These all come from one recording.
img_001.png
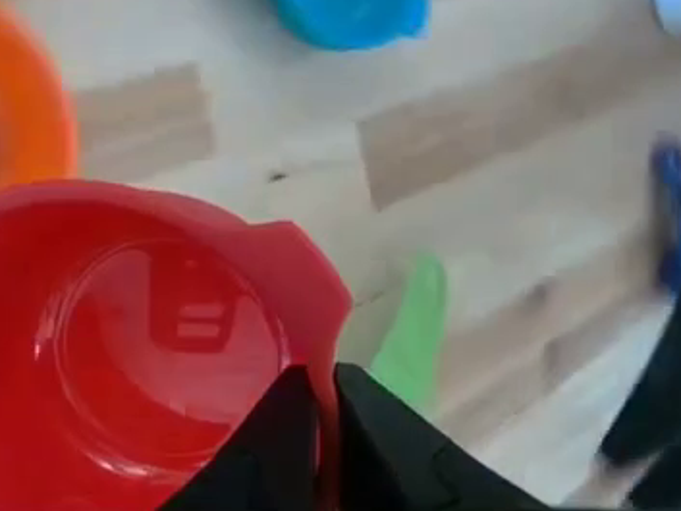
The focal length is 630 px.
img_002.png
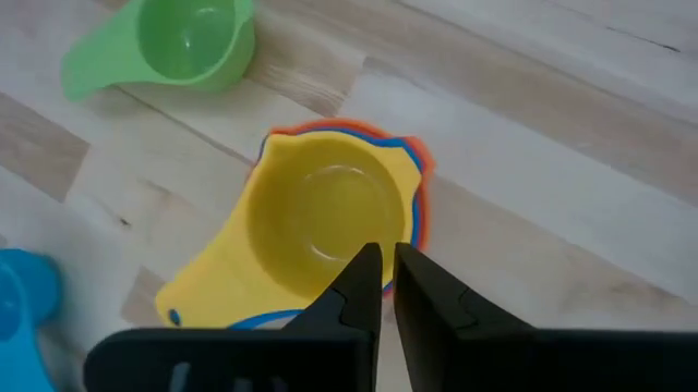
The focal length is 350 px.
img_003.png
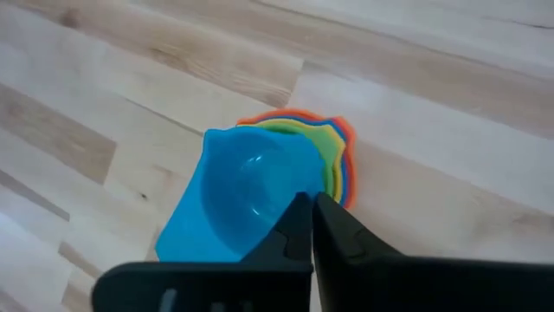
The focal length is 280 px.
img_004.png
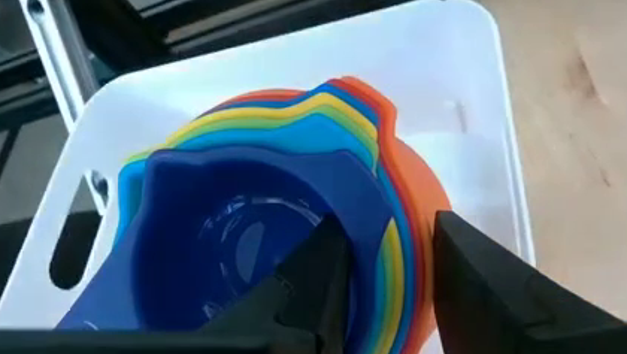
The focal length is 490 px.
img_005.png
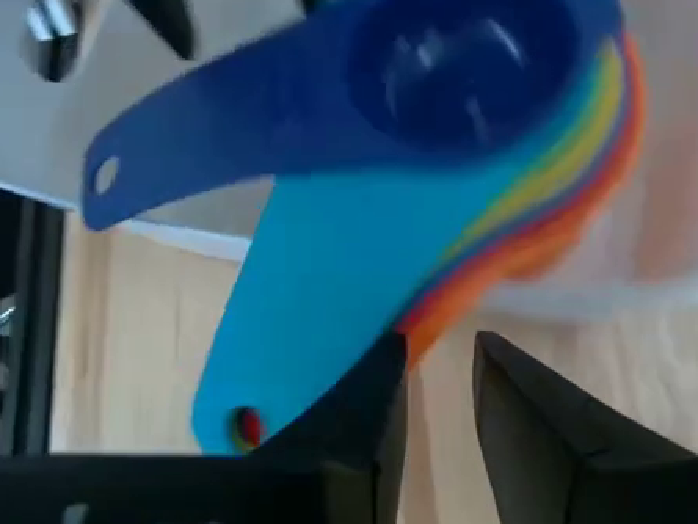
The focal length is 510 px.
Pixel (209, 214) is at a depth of 19 centimeters.
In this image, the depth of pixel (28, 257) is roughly 21 centimeters.
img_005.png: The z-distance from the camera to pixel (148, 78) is 22 centimeters.
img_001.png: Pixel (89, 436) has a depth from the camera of 11 centimeters.
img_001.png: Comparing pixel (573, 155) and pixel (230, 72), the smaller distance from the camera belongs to pixel (230, 72).
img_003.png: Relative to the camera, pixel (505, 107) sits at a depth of 19 centimeters.
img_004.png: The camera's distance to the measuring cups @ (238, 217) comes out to 11 centimeters.
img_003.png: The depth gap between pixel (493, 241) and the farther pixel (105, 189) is 9 centimeters.
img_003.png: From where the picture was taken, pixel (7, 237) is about 31 centimeters away.
